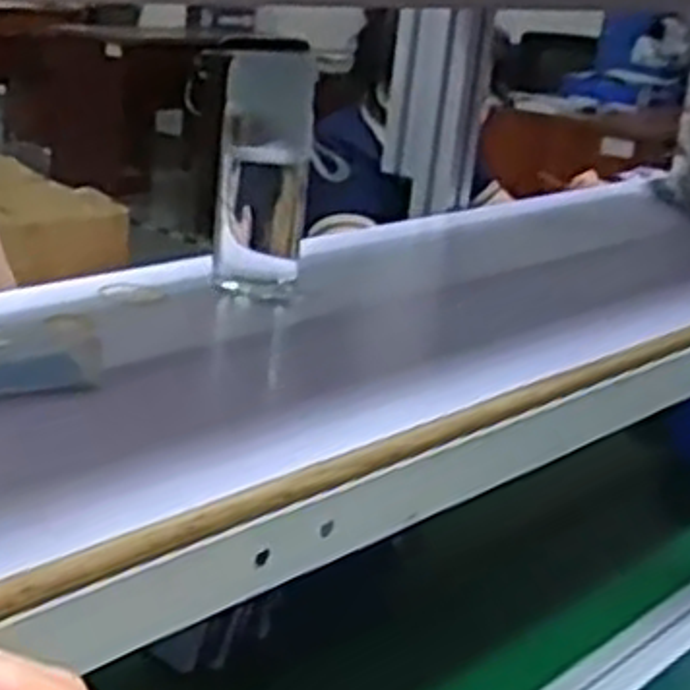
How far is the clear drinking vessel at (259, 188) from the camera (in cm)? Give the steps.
Edges: (275, 48), (251, 295)
Actual size: about 16.9 cm
Size in the image = sqrt((275 - 251)^2 + (295 - 48)^2) = 248 px
Focal length: about 1260 px
Distance = focal length * actual size / size in the image = 1260 * 16.9 / 248 = 85.9 cm
